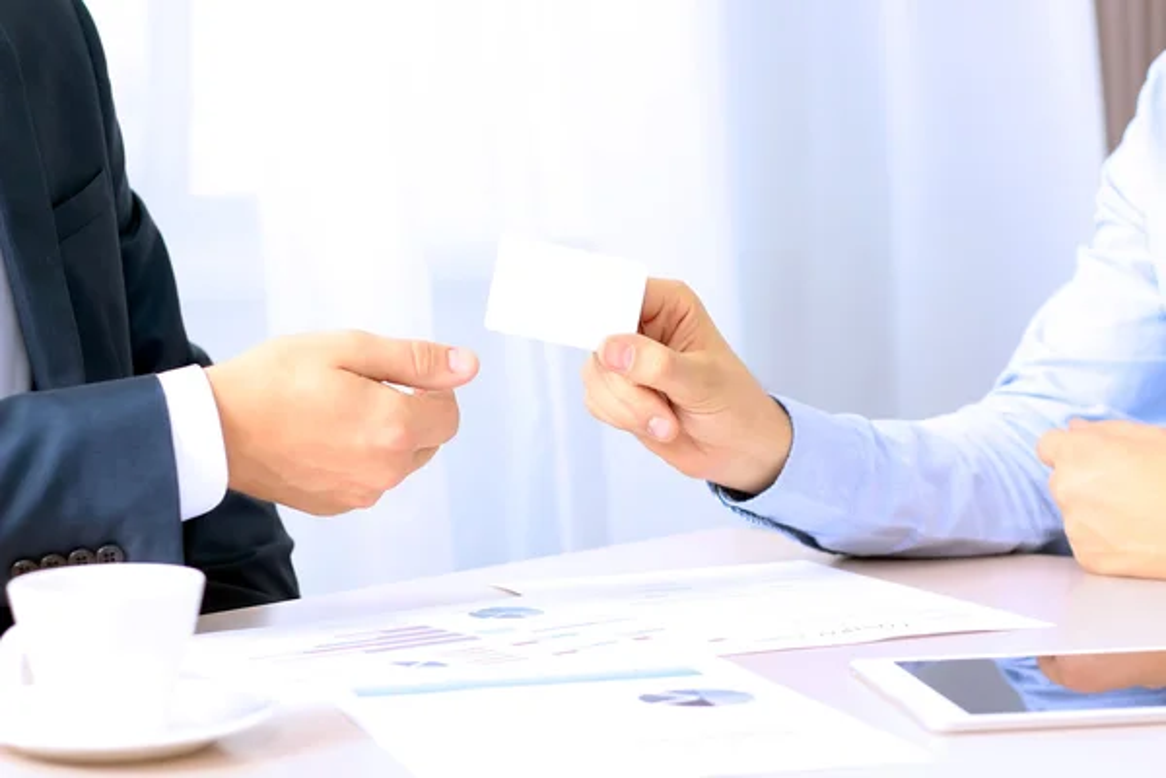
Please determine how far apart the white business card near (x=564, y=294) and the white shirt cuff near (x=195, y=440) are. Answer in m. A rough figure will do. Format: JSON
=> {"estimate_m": 0.2}
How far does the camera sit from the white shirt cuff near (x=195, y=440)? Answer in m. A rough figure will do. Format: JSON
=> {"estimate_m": 1.3}
